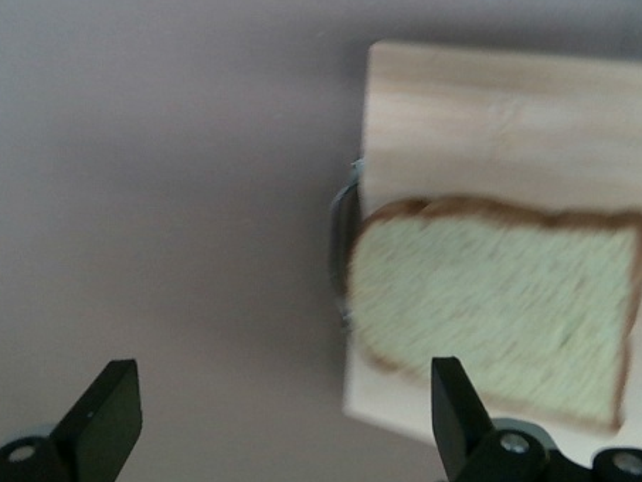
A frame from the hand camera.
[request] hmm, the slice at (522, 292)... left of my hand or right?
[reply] right
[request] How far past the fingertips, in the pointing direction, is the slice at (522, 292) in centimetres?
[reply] 10.6 cm
